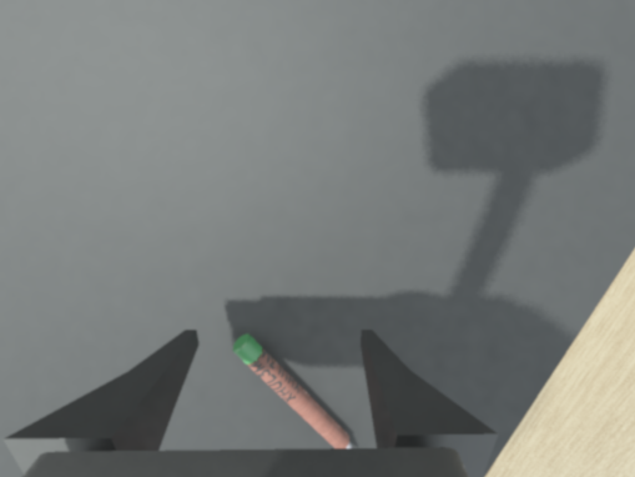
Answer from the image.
The point at (442, 78): how far in front of the fingers, along the direction the hand points? Use cm. No need to be exact. Write numbers in words. Answer: two centimetres
Distance, please: fingertips to the point at (0, 48). Use cm. No need to be exact. Write numbers in words. Answer: seventeen centimetres
how to center the jaws on the marker? left or right, up or down, how much
Use cm. No need to be exact. Write numbers in words. Answer: zero centimetres to the right, then six centimetres down
how far ahead along the gripper direction is the point at (72, 360)
Use cm. No need to be exact. Write numbers in words. Answer: three centimetres
